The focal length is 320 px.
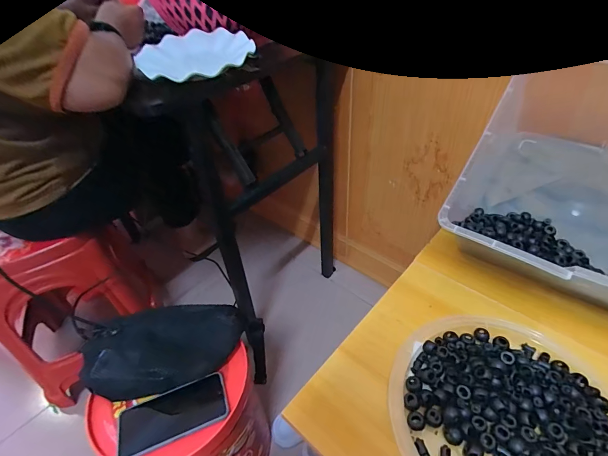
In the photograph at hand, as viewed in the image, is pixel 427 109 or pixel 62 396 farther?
pixel 62 396

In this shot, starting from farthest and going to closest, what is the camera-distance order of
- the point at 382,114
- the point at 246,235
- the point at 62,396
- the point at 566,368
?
1. the point at 246,235
2. the point at 62,396
3. the point at 382,114
4. the point at 566,368

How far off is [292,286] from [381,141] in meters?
0.582

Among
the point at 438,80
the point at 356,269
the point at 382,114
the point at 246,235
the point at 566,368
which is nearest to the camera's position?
the point at 566,368

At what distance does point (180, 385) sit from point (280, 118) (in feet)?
1.899

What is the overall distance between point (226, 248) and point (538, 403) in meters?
0.576

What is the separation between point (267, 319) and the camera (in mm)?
1026

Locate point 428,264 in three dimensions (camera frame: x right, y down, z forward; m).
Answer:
(0.199, 0.059, 0.520)

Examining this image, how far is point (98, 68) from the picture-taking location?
1.335 feet

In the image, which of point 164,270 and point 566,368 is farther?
point 164,270

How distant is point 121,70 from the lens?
46.1 cm

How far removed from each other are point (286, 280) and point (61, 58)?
0.877 metres

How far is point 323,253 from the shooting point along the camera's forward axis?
1.109m

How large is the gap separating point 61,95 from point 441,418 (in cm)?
60.7

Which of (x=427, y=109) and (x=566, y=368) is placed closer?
(x=566, y=368)

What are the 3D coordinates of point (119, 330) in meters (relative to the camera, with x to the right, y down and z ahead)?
(-0.332, 0.184, 0.584)

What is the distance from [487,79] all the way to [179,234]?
1.047 metres

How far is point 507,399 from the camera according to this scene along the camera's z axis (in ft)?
1.116

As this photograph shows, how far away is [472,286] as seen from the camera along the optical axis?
49.2 centimetres

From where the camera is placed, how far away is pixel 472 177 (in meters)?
0.545

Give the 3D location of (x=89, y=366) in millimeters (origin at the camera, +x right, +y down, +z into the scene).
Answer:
(-367, 236, 555)

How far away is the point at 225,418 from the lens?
504 millimetres

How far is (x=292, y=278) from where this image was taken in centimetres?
115.6
